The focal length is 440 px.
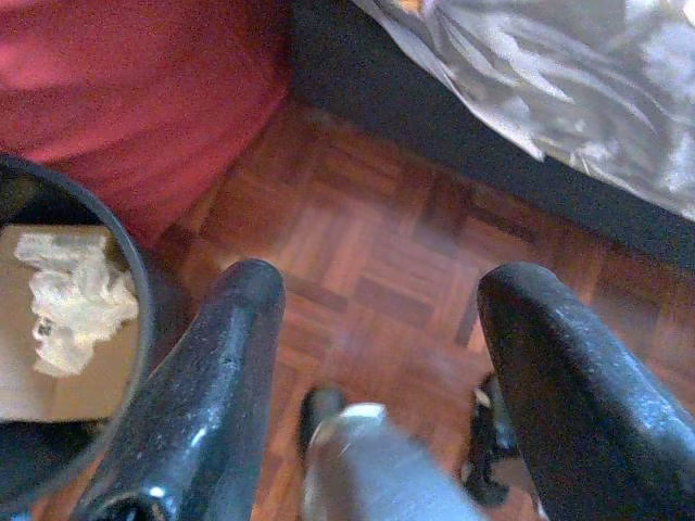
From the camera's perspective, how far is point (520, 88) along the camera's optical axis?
0.467 m

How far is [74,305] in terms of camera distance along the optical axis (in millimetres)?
529

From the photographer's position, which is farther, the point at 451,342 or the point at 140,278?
the point at 451,342

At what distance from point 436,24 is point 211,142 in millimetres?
318

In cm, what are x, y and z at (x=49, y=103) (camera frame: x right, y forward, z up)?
(-25.2, 37.1, 13.2)

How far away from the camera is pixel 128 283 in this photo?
0.525 meters

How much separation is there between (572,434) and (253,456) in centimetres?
4.9

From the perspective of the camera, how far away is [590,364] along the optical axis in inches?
2.52

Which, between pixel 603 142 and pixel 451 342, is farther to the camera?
pixel 451 342

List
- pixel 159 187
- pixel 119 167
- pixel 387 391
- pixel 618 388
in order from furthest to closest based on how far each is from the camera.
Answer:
pixel 387 391, pixel 159 187, pixel 119 167, pixel 618 388

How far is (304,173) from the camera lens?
0.713 meters

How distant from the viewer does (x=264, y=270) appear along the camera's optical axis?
3.75 inches

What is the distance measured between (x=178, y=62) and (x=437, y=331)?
514 mm

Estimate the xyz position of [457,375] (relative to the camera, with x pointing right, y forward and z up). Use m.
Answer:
(0.172, 0.697, -0.182)

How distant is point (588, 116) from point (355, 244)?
0.366m

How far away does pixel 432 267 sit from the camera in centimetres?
71.9

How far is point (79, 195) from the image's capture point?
16.39 inches

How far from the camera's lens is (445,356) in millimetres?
700

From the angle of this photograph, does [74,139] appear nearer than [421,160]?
Yes

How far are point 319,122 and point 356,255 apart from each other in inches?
8.98

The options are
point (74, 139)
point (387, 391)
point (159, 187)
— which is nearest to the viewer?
point (74, 139)

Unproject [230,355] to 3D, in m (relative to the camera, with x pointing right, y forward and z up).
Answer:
(-0.017, 0.065, -0.014)

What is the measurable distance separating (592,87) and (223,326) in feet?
1.595
